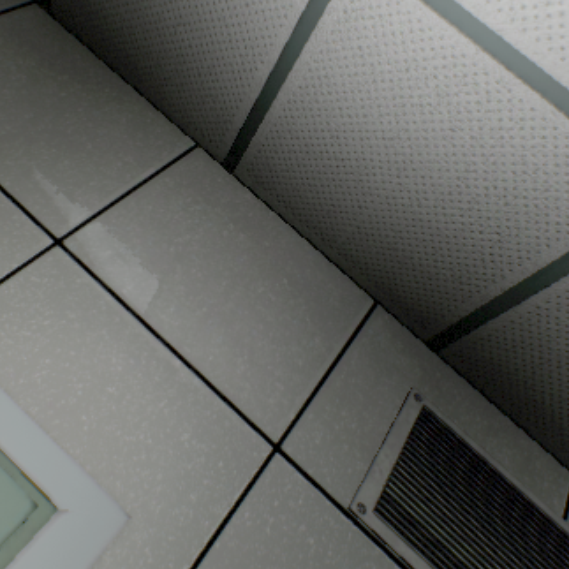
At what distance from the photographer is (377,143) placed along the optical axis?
170 centimetres

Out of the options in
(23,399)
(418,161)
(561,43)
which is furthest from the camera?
(418,161)

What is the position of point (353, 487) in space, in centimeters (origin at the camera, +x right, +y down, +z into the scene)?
(20, 59, 179)

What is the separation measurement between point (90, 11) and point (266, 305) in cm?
129

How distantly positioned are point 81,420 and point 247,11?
50.4 inches

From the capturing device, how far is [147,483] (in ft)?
5.06

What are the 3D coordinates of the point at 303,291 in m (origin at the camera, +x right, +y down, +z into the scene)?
(0.06, 0.01, 2.04)

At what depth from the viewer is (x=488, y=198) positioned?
1630 mm

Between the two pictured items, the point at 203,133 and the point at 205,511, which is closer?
the point at 205,511

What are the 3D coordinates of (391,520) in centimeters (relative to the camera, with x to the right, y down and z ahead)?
(31, 68, 178)

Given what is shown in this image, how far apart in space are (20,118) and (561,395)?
2.05m

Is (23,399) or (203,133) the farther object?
(203,133)

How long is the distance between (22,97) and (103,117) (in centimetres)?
29

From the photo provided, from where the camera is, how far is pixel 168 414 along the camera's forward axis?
1.64m

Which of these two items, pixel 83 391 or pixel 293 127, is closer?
pixel 83 391

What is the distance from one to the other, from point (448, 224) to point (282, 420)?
30.9 inches

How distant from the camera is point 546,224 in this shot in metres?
1.59

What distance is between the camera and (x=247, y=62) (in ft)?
5.78

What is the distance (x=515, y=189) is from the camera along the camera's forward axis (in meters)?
1.57

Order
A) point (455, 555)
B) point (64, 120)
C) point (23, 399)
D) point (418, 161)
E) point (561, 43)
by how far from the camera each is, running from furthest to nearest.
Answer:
1. point (64, 120)
2. point (455, 555)
3. point (418, 161)
4. point (23, 399)
5. point (561, 43)

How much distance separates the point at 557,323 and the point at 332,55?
1.05m

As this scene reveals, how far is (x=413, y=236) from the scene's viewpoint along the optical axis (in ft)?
6.10

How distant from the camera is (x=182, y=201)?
2.00 meters
